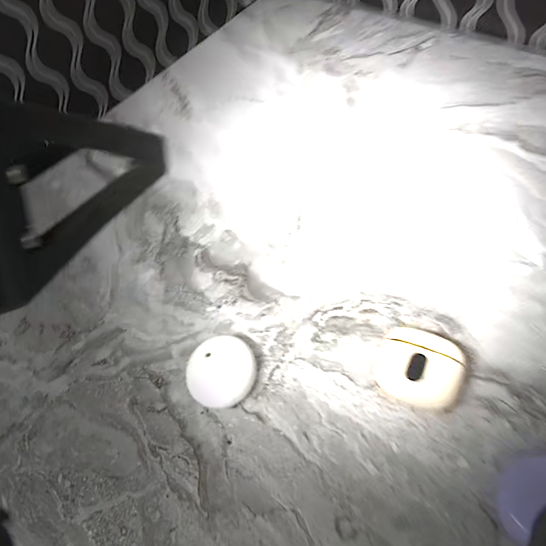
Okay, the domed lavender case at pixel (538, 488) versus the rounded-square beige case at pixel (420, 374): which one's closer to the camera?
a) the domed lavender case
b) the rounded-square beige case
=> a)
